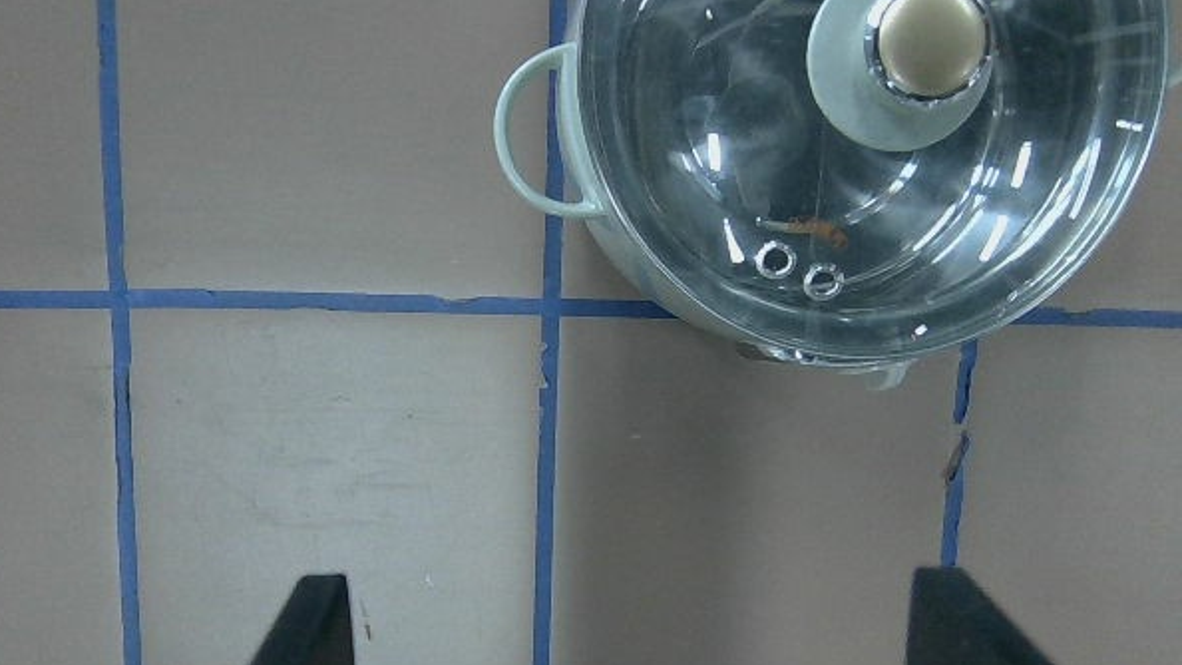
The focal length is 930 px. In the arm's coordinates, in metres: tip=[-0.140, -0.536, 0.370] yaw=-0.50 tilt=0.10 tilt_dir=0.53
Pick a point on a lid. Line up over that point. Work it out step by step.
Lid: at (870, 114)
Where the gripper would land: (563, 361)
Gap right in the image ≈ 0.108 m
Gap up in the image ≈ 0.108 m
Image right, in the arm's axes = (cos(yaw), sin(yaw)) = (cos(-0.50), sin(-0.50)) = (0.878, -0.479)
Image up, in the arm's axes = (-sin(yaw), cos(yaw)) = (0.479, 0.878)
Move = gap right · image right + gap up · image up = 0.108 · (0.878, -0.479) + 0.108 · (0.479, 0.878) = (0.147, 0.043) m
Target = tip + move = (-0.140, -0.536) + (0.147, 0.043) = (0.007, -0.493) m
Length of the move = √(0.147² + 0.043²) = 0.153 m
Already lined up (within 0.02 m)? 0.153 ≥ 0.02, so no
